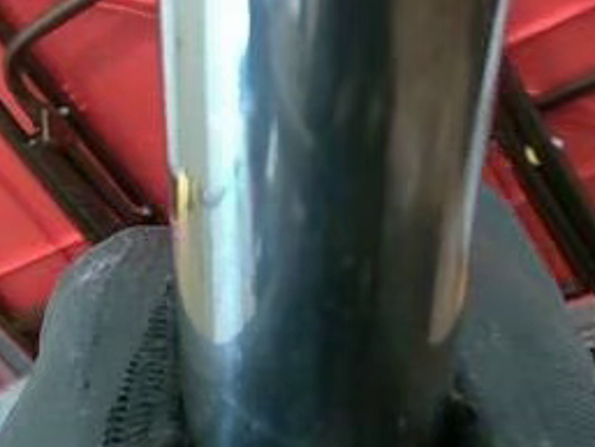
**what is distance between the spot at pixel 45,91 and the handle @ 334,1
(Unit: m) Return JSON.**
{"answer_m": 0.868}

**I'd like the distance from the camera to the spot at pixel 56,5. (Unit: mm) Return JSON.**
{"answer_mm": 797}

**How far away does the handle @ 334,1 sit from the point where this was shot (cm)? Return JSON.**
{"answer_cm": 5.6}

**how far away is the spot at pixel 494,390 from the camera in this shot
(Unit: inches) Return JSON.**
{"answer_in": 2.7}

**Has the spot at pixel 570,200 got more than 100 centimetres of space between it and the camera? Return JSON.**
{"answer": false}

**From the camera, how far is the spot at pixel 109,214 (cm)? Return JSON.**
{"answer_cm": 92.9}

